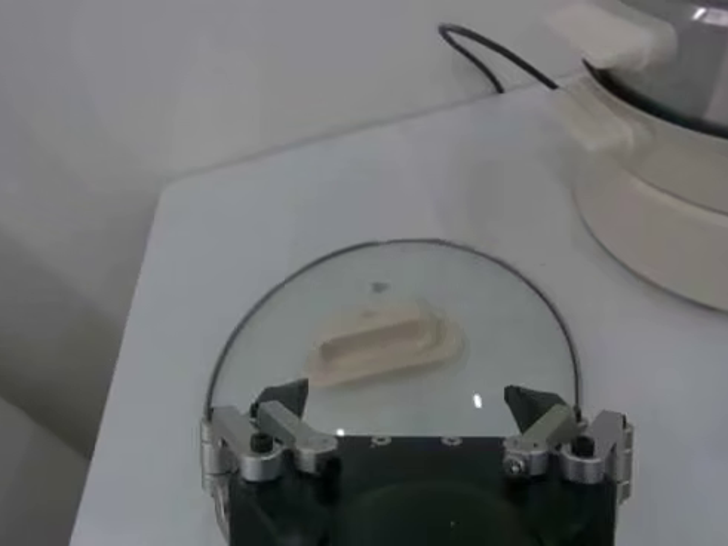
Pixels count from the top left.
<question>Tell me the distance from the viewpoint to the cream handle @ column 377, row 341. A rough figure will do.</question>
<answer>about 13 inches</answer>
<question>Relative to the camera, is pixel column 377, row 386 farther off than pixel column 98, row 88?</question>
<answer>no</answer>
<question>Report the point-to-point distance between the cream handle @ column 377, row 341 and pixel column 100, row 131. A rough figure will do.</question>
<answer>about 17 inches</answer>
<question>Please estimate how far pixel column 421, row 33 lies from pixel column 218, row 34. A rough figure will do.</question>
<answer>about 9 inches</answer>
<question>What distance separates pixel column 181, row 260 from the camera? A rough figure will do.</question>
<answer>about 20 inches</answer>
